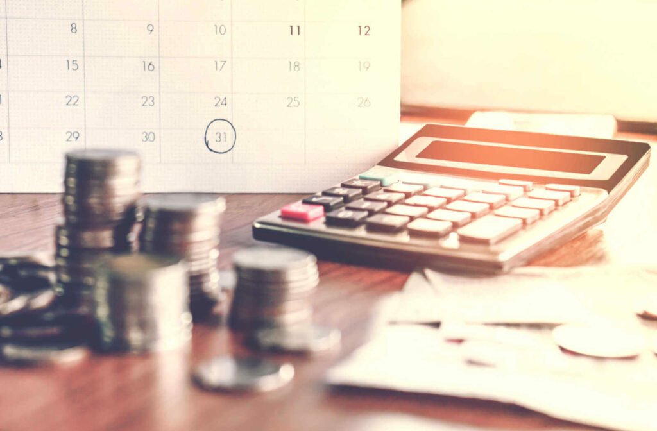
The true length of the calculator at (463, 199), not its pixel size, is 13.9 cm.
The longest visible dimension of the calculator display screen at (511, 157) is 7.0 cm.
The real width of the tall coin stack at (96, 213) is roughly 2.2 cm.
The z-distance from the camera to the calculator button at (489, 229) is 40.3 cm.
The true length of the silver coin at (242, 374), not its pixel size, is 2.5 cm.
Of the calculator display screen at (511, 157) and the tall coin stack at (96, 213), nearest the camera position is the tall coin stack.
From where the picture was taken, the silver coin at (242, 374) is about 31.6 cm away.
